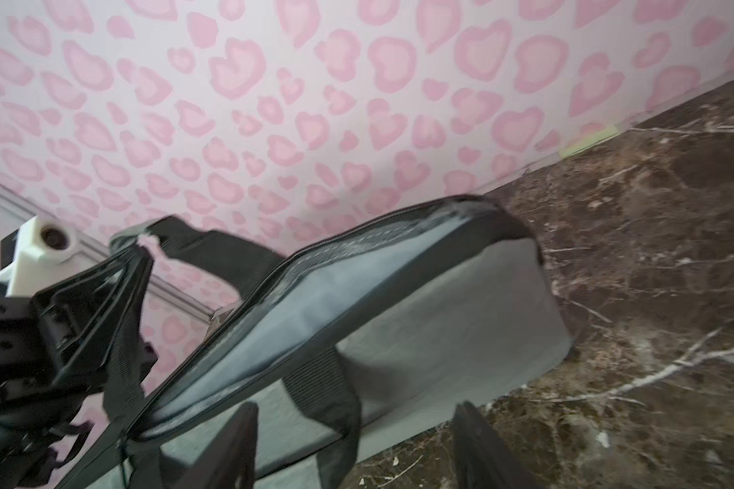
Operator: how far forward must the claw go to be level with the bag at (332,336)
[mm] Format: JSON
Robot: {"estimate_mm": 63}
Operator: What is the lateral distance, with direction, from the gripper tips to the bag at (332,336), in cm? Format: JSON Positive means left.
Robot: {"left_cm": 1.1}
